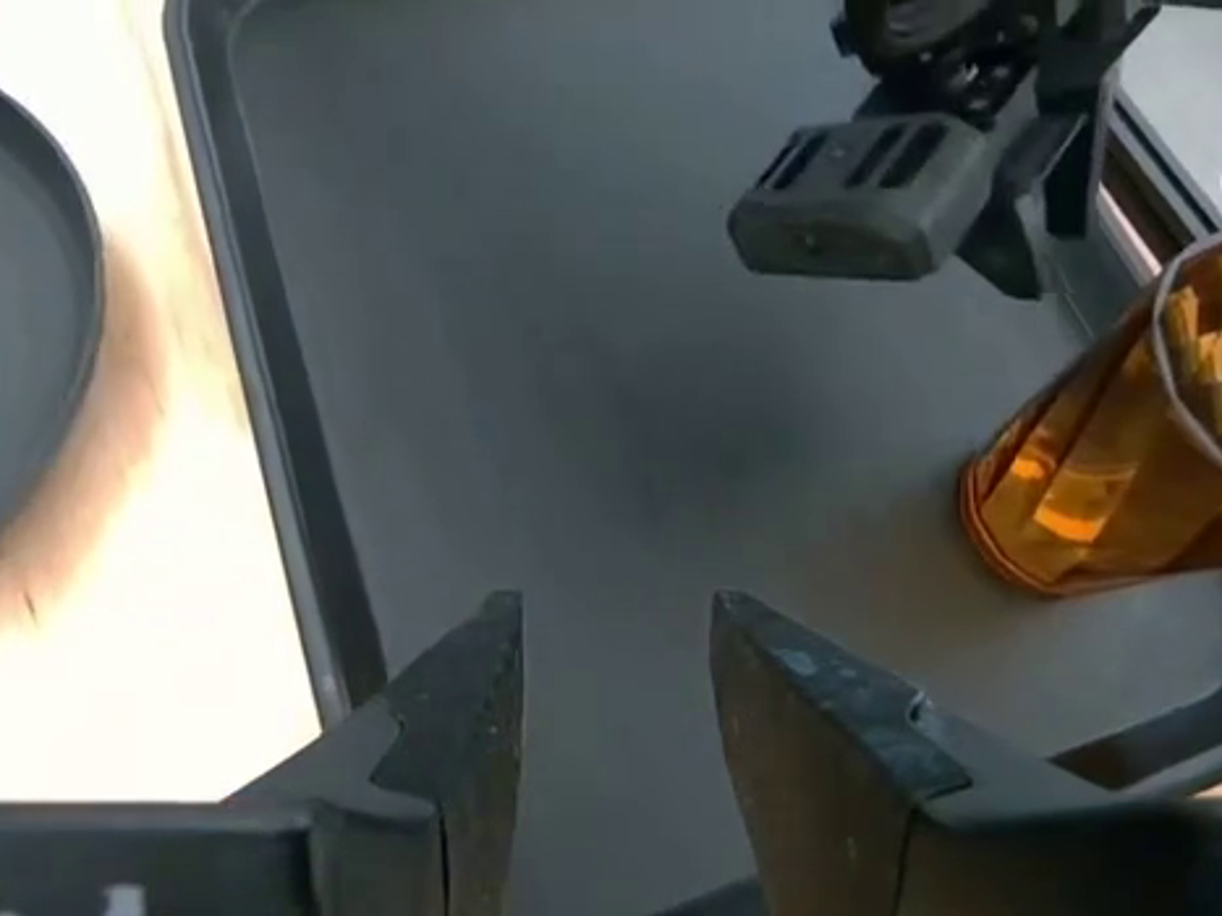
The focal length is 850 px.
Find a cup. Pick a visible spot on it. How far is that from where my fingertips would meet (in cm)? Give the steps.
Where the fingertips would meet: at (632, 622), depth ≈ 10.9 cm
Cup: at (1144, 417), depth ≈ 22.9 cm
Ahead = object depth − fingertip depth = 22.9 − 10.9 = 12.0 cm
Right of the fingertips ≈ 15.2 cm
Down from the fingertips ≈ -3.5 cm
Straight-line distance = √(ahead² + right² + down²) = √(12.0² + 15.2² + (-3.5)²) = 19.7 cm
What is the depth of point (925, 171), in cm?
21.2
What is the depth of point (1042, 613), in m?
0.306
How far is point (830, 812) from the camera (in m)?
0.072
